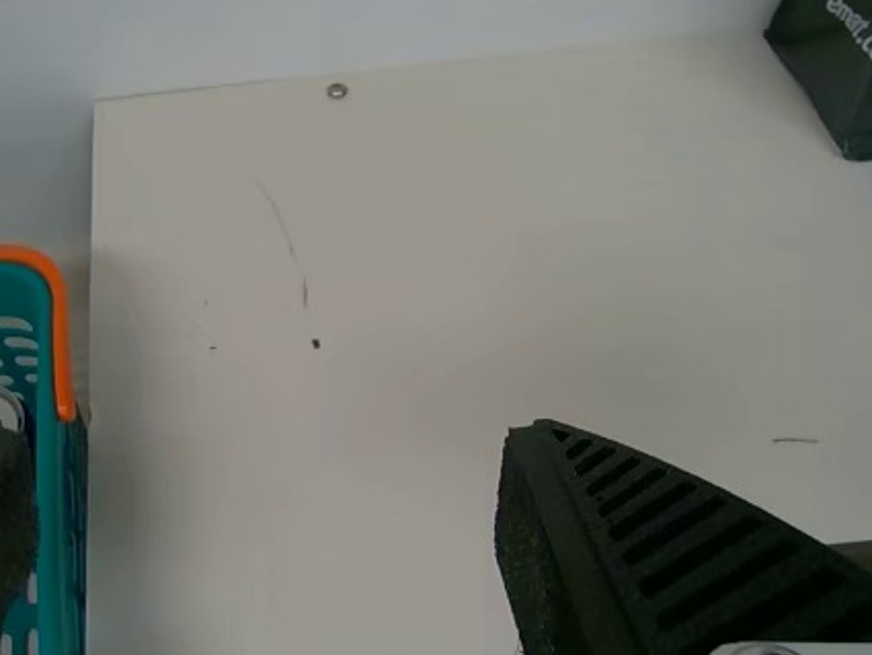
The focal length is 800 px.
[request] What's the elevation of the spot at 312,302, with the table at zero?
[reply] About 0.0 centimeters.
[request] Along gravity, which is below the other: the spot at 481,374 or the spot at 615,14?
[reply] The spot at 481,374.
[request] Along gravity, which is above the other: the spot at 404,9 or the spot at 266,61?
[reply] The spot at 404,9.
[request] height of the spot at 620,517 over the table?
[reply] About 29.0 centimeters.
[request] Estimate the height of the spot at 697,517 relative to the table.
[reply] About 29.2 centimeters.
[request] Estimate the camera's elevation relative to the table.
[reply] About 38.1 centimeters.
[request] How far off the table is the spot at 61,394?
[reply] About 6.3 centimeters.
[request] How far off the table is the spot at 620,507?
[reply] About 28.9 centimeters.
